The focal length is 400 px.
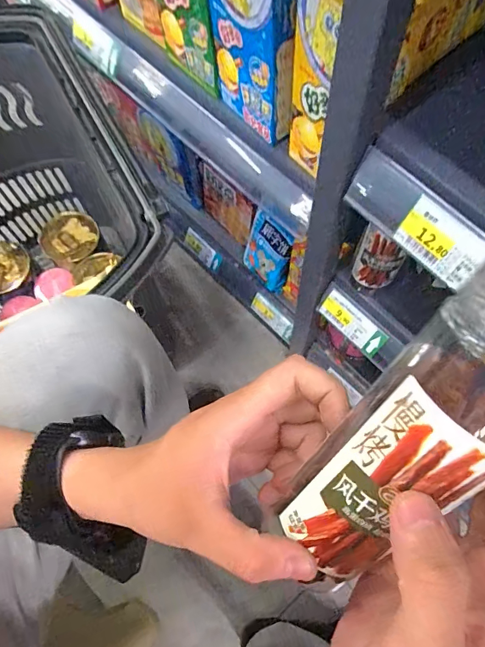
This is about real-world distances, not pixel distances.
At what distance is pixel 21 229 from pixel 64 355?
657mm

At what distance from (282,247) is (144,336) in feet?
1.183

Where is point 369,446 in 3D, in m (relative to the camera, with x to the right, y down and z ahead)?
(0.047, 0.047, 0.139)

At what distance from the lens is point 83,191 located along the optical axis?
2.780ft

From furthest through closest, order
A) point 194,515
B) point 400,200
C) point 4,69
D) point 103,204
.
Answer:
1. point 103,204
2. point 4,69
3. point 400,200
4. point 194,515

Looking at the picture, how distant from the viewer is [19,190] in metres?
0.822

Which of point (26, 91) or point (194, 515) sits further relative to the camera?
point (26, 91)

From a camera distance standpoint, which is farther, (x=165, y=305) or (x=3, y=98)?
(x=165, y=305)

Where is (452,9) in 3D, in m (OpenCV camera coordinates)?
(0.164, -0.231, 0.364)

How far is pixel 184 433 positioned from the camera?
201 mm

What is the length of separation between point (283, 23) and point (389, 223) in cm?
18.1

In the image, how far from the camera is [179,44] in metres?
0.520

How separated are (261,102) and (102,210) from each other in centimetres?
51.9

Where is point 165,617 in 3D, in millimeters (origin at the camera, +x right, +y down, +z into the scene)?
(-137, 524, 621)

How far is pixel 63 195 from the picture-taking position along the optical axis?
2.789 ft

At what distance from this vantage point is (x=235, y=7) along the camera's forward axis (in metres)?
0.410

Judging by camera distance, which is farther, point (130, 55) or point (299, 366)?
point (130, 55)

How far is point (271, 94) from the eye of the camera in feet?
1.457

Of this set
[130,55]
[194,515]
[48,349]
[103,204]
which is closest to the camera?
[194,515]

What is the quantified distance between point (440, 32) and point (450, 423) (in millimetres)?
366

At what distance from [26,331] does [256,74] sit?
0.319m

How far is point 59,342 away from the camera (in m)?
0.308

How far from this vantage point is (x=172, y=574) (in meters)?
0.654
